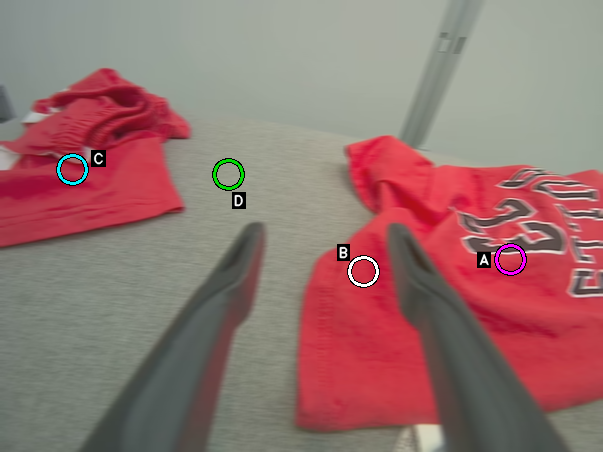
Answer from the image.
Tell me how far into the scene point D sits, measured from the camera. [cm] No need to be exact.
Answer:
It's roughly 29 centimeters from the lens.
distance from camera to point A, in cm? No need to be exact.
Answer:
Around 22 centimeters.
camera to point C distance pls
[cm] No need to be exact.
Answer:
Point C sits about 24 centimeters away.
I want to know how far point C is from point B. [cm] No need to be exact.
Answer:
~23 centimeters
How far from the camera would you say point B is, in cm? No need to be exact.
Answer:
The camera is 20 centimeters from point B.
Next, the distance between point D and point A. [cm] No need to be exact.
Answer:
It comes to 25 centimeters.
